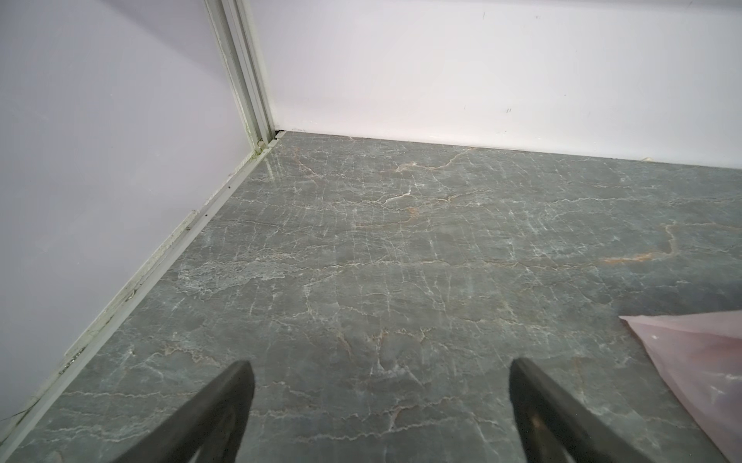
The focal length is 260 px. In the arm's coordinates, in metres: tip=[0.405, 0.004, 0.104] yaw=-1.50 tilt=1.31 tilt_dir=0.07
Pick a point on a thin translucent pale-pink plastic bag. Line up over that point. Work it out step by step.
Thin translucent pale-pink plastic bag: at (668, 335)
Going straight down, the gripper lands at: (372, 438)
Gap right in the picture ≈ 0.202 m
Gap up in the picture ≈ 0.049 m
Picture right, in the arm's axes = (cos(yaw), sin(yaw)) = (cos(-1.50), sin(-1.50)) = (0.071, -0.997)
Picture up, in the arm's axes = (-sin(yaw), cos(yaw)) = (0.997, 0.071)
Move = gap right × picture right + gap up × picture up = 0.202 × (0.071, -0.997) + 0.049 × (0.997, 0.071) = (0.063, -0.198) m
Goal = tip + move = (0.405, 0.004) + (0.063, -0.198) = (0.468, -0.194) m
Length of the move = √(0.063² + (-0.198)²) = 0.208 m
Already lined up (within 0.02 m)? 0.208 ≥ 0.02, so no
